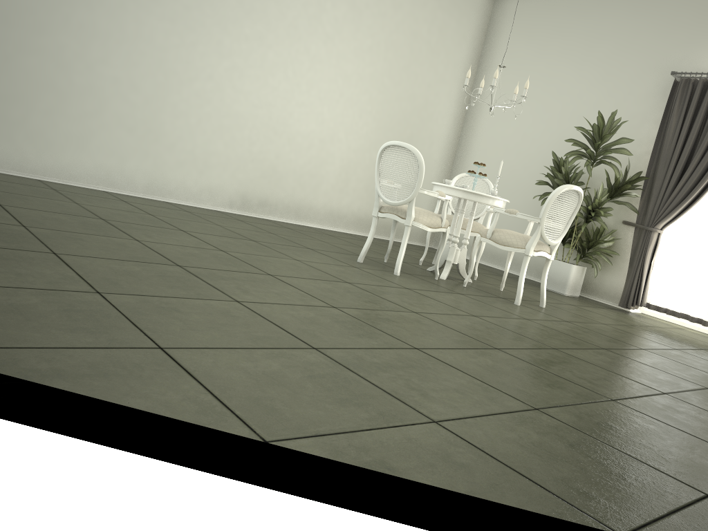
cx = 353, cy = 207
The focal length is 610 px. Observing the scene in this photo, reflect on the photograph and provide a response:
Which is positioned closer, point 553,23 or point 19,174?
point 19,174

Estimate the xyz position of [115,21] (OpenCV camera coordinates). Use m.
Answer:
(-2.19, -1.70, 5.58)

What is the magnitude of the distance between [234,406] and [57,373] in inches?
17.6

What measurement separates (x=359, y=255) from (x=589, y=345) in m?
2.35

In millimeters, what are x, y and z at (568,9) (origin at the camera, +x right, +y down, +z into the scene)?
(2800, -2589, 7962)

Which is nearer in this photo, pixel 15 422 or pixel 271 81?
pixel 15 422

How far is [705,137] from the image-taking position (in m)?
6.24

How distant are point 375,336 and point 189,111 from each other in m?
4.20

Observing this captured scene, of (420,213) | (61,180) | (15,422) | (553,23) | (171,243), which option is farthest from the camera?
(553,23)

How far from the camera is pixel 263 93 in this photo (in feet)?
22.1

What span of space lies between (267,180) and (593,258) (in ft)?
12.9

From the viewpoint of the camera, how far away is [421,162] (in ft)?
15.9

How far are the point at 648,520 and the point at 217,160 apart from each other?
5600mm

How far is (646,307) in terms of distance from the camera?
21.8ft

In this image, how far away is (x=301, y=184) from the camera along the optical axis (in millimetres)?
7279

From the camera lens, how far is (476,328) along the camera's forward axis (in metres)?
3.50

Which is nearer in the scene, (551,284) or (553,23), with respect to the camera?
(551,284)

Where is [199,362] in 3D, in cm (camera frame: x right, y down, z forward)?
(-47, 47, 185)

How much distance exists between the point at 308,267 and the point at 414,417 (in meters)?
2.46

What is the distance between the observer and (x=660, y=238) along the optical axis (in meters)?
6.46

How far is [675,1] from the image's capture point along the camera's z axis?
6.96 meters

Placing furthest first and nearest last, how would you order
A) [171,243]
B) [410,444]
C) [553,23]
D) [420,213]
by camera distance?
[553,23] > [420,213] > [171,243] > [410,444]

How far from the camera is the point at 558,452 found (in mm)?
1845
